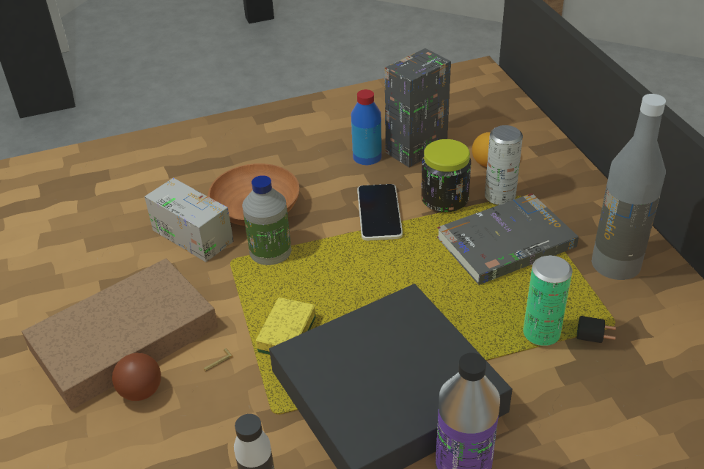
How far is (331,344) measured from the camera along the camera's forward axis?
116.6cm

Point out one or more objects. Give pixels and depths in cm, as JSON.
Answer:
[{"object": "ball", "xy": [136, 377], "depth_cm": 113.0}, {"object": "box", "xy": [119, 330], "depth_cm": 121.5}]

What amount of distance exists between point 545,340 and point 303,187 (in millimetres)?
530

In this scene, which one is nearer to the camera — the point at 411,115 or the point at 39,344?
the point at 39,344

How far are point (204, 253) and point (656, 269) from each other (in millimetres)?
713

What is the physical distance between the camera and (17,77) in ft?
10.574

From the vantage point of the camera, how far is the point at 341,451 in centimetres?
103.5

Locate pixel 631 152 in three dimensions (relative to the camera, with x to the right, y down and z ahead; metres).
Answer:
(0.390, -0.115, 1.187)

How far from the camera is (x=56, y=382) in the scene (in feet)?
3.790

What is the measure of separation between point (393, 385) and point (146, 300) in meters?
0.400

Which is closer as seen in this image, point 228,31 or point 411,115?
point 411,115

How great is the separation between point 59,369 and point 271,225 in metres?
0.371

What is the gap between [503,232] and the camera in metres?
1.370

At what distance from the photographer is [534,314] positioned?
3.866ft

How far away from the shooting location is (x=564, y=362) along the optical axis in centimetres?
119.5

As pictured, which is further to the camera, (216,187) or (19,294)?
(216,187)

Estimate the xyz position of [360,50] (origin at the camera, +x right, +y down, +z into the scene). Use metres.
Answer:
(0.036, -0.789, 3.645)

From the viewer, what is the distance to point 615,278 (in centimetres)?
131.4
